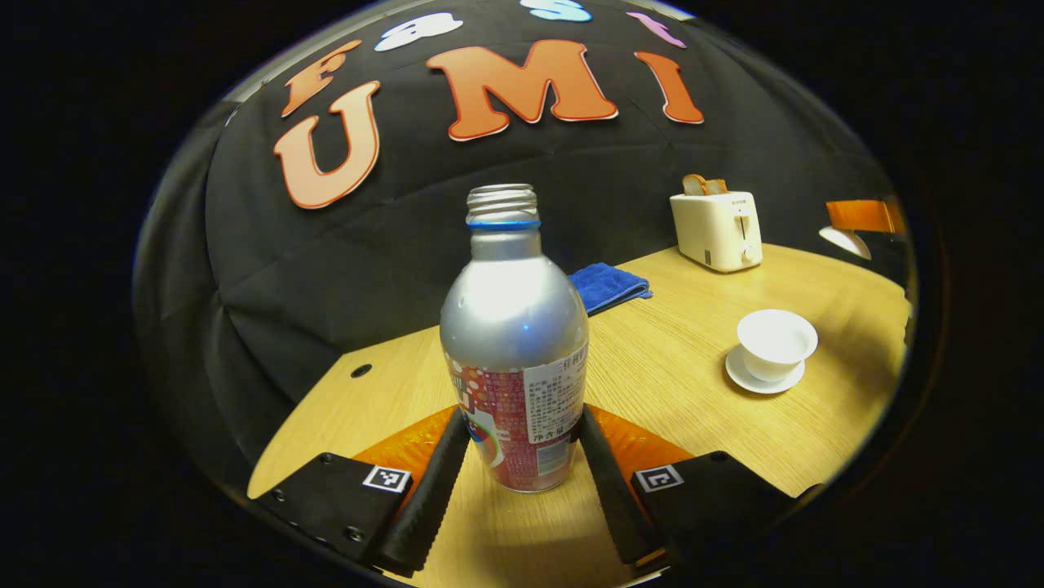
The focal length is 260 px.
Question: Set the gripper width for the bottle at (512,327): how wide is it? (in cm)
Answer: 5.3 cm

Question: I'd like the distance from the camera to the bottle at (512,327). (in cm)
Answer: About 7.9 cm from the camera.

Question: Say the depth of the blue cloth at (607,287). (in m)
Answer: Roughly 0.434 m from the viewpoint.

